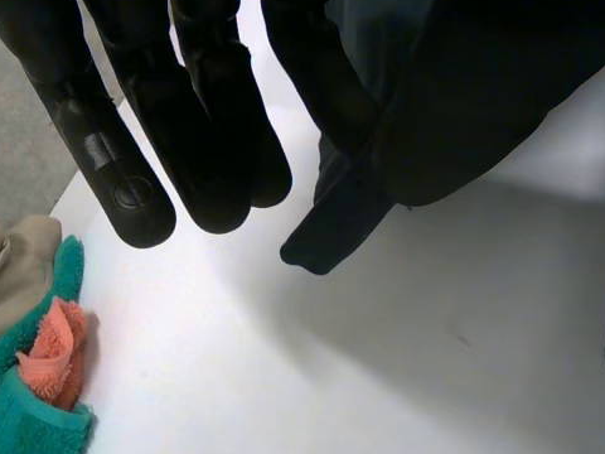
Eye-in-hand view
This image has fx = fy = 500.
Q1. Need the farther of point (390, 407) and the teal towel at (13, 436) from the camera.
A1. the teal towel at (13, 436)

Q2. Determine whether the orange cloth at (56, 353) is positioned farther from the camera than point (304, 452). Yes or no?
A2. yes

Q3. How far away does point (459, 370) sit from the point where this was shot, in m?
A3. 0.139 m

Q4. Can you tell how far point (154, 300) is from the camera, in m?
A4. 0.265 m

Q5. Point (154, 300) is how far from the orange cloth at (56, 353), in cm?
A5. 5.8 cm

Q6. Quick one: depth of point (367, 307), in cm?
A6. 16.8 cm

